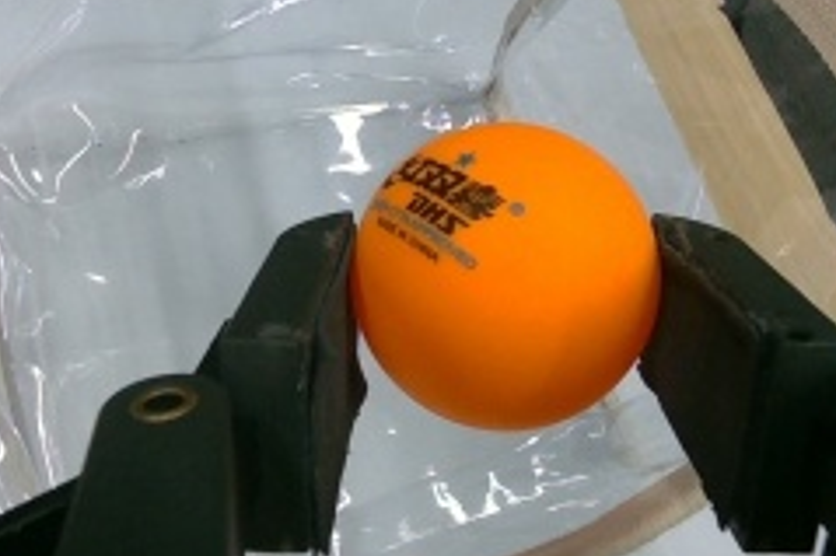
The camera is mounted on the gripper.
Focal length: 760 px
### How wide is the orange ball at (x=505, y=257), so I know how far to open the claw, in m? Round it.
roughly 0.03 meters

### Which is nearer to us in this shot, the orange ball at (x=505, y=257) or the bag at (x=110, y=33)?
It looks like the orange ball is nearer.

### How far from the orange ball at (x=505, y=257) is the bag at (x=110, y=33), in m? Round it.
Just about 0.33 meters.

